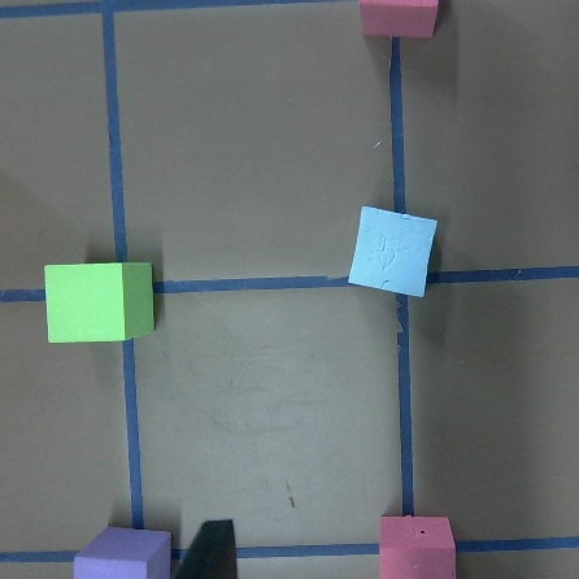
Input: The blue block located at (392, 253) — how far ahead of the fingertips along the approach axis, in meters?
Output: 0.310
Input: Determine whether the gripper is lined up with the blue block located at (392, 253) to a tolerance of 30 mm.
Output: no
